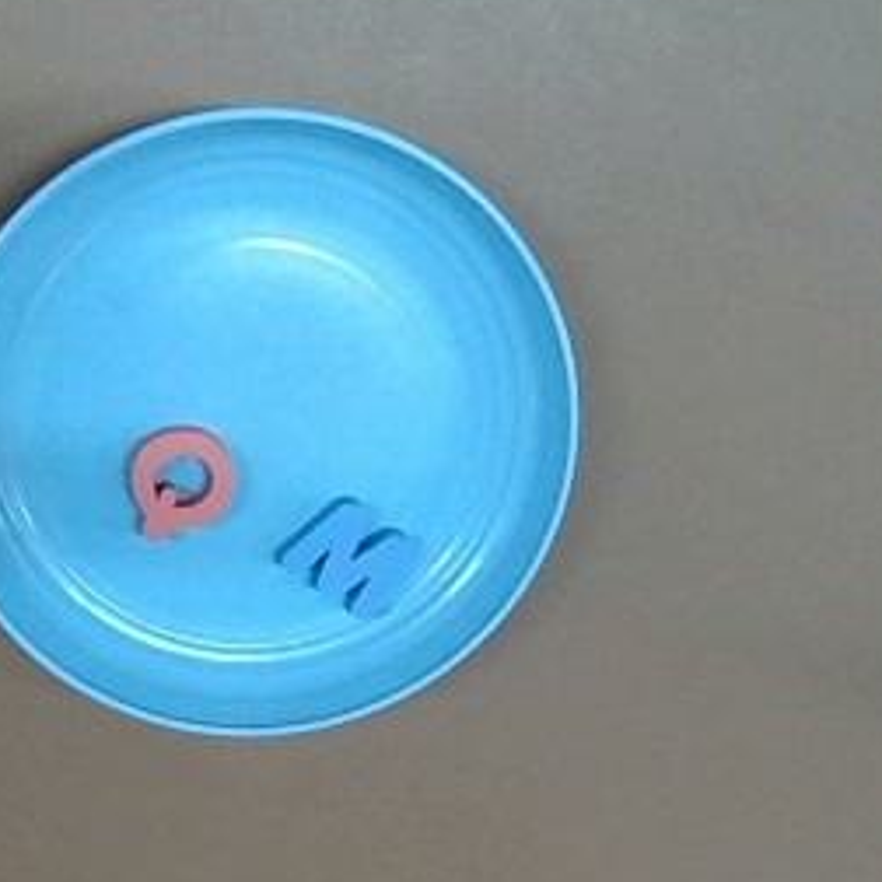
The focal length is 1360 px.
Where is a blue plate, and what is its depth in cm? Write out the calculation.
Location: (288, 285)
Edges: (253, 110), (253, 733)
Apparent size = 733 - 110 = 623 px
Physical size ≈ 19.6 cm
Distance from the camera = focal length · physical size / apparent size = 1360 · 19.6 / 623 = 42.8 cm
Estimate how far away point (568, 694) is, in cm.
48.4
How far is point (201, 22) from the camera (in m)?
0.39
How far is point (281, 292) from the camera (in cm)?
41.5
